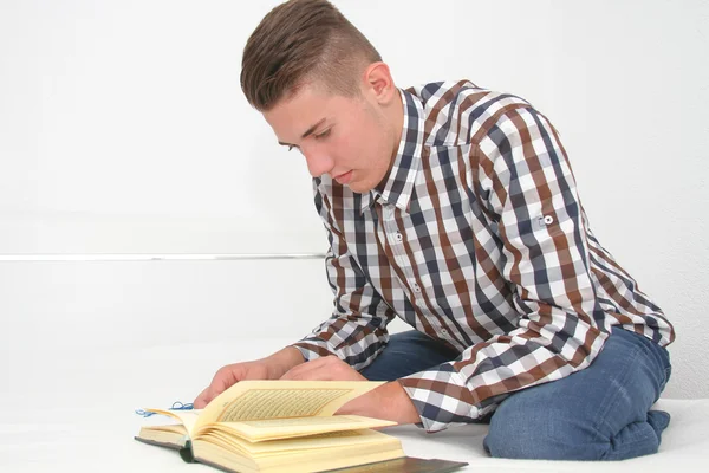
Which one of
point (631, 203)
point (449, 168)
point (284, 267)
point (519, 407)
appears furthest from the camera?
point (284, 267)

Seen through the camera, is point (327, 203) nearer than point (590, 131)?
Yes

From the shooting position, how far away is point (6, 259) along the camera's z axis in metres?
2.13

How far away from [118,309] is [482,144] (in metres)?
1.40

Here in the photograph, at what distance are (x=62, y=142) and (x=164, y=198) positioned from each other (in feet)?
1.04

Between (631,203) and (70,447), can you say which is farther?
(631,203)

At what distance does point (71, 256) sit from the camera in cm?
218

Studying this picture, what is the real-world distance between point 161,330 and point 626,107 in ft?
4.62

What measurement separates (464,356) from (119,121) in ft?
4.92

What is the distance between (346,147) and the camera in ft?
3.85

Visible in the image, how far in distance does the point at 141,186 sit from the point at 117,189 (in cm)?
7

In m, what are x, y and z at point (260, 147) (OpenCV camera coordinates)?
(-0.29, -0.27, 2.43)

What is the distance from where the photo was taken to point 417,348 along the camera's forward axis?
1.53 m

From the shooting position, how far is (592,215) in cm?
213

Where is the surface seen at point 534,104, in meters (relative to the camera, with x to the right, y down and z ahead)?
(0.52, -0.38, 2.27)

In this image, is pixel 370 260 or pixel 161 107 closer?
pixel 370 260

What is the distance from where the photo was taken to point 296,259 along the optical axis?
244 cm

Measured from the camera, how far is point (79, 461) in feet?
3.11

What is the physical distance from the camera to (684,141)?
1.93m

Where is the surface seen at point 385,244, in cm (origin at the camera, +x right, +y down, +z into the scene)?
(5, 1, 135)

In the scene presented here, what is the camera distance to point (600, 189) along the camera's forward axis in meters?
2.12

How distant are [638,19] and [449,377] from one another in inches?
52.1

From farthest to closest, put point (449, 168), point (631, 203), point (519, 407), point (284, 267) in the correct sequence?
point (284, 267) → point (631, 203) → point (449, 168) → point (519, 407)
